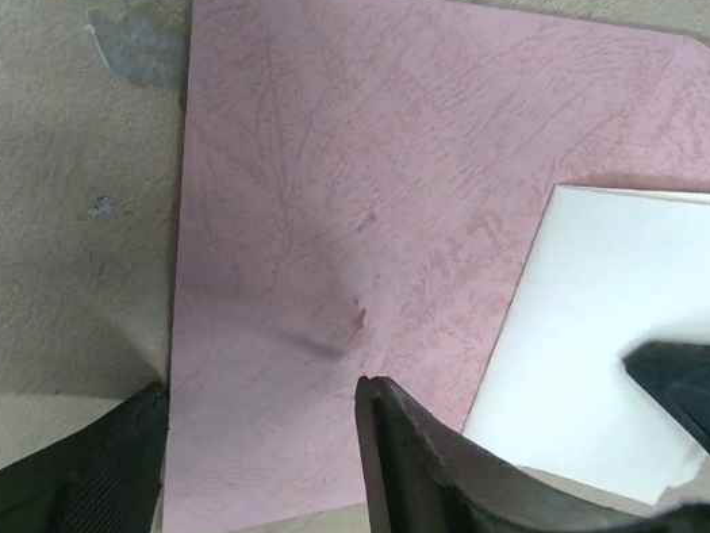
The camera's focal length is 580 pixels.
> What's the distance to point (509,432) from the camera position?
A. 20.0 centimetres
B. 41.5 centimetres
A. 20.0 centimetres
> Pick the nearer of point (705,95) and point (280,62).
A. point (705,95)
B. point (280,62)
B. point (280,62)
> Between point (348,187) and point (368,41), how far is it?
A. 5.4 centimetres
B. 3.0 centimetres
B. 3.0 centimetres
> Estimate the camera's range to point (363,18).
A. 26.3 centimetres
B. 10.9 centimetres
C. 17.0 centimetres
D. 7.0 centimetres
B. 10.9 centimetres
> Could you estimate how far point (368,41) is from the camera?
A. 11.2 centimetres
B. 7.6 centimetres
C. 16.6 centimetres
A. 11.2 centimetres
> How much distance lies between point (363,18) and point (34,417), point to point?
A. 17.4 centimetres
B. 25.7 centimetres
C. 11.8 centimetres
C. 11.8 centimetres
